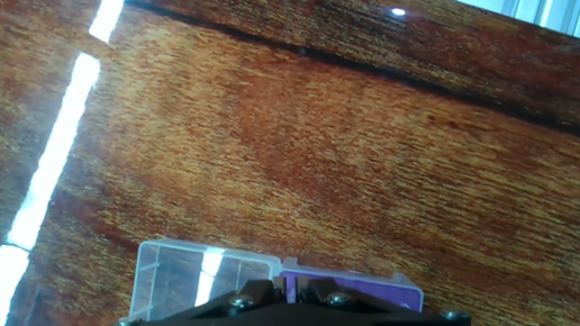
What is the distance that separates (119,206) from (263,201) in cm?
9.6

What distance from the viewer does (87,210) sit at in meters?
0.342

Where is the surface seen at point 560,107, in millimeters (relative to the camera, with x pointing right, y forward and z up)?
(175, 326, 36)

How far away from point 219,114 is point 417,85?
133mm

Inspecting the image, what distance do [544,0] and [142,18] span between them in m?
0.269

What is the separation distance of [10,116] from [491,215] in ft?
1.067

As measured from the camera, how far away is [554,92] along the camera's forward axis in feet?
1.072

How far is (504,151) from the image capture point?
32.8 cm

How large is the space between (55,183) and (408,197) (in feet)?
0.768

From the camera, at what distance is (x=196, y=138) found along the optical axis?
339 millimetres

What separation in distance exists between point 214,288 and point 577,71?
0.901 feet

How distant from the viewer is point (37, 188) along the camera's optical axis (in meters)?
0.344

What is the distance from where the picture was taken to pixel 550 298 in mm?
324

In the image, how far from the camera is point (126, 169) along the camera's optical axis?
1.120ft

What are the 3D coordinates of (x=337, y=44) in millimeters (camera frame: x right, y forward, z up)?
(32, 336, 79)

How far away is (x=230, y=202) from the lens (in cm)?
33.7

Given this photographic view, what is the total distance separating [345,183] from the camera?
0.333 meters

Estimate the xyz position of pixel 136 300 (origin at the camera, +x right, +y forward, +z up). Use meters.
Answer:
(-0.096, 0.324, -0.086)
